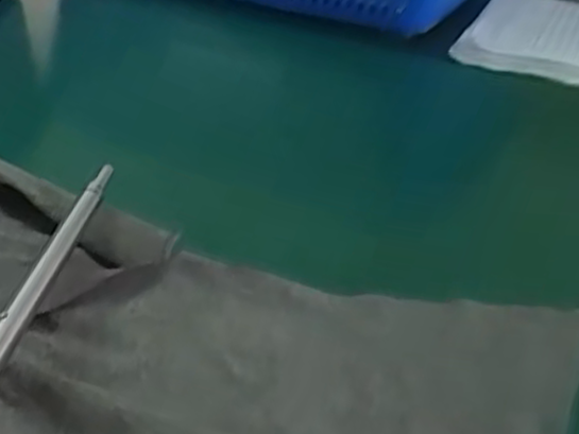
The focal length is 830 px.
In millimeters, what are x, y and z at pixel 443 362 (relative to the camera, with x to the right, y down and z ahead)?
(46, 44, 255)

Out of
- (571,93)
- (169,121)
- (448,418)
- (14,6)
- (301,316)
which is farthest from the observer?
(169,121)

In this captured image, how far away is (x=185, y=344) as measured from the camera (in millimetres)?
248

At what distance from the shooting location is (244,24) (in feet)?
1.75

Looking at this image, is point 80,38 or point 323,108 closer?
point 323,108

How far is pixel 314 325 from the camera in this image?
26.5 centimetres

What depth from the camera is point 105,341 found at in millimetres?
248

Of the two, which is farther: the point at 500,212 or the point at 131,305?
the point at 500,212

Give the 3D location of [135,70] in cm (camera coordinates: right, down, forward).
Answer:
(-11.2, -10.7, 59.7)

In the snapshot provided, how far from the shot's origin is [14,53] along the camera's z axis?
1.811 feet

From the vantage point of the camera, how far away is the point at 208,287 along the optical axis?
0.27m

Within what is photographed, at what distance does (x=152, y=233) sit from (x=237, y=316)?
46mm

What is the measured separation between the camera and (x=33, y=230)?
0.29 metres

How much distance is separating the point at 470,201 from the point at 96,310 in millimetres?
424

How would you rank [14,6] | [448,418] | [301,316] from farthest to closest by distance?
[14,6] → [301,316] → [448,418]

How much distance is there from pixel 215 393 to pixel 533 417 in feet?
0.30

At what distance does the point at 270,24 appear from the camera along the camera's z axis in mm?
521

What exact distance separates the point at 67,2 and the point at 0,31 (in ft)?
0.29

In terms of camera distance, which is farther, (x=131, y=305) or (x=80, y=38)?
(x=80, y=38)

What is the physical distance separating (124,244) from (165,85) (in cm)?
32.4

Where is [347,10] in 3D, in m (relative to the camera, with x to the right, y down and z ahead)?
(0.036, -0.129, 0.519)

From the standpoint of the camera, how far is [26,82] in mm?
569

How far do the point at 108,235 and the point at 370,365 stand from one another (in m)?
0.10
